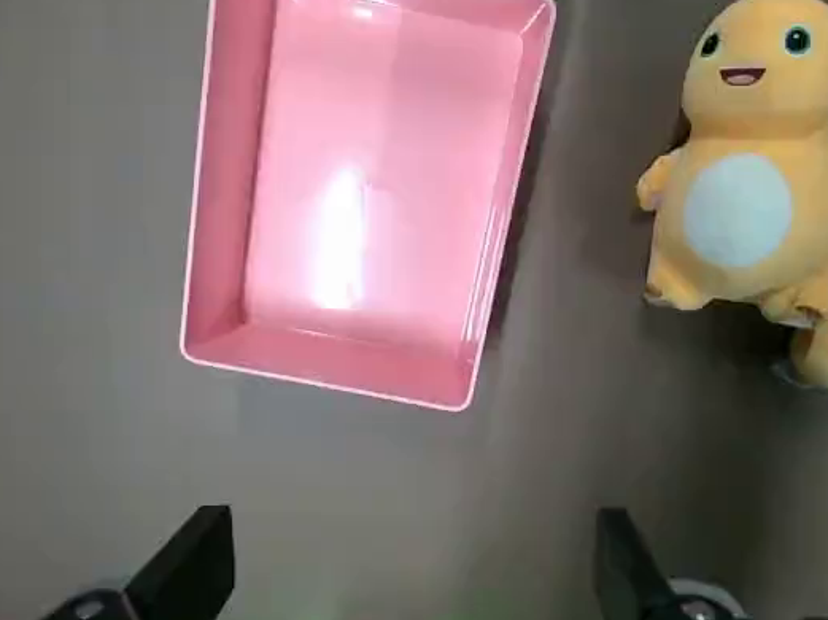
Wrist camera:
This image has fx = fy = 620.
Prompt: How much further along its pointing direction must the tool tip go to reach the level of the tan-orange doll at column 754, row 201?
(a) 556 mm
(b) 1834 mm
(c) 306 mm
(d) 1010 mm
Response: (c) 306 mm

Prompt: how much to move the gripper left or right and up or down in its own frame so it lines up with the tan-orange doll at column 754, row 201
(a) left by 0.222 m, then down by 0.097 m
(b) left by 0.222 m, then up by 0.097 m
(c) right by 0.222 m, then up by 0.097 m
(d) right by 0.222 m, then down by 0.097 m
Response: (c) right by 0.222 m, then up by 0.097 m

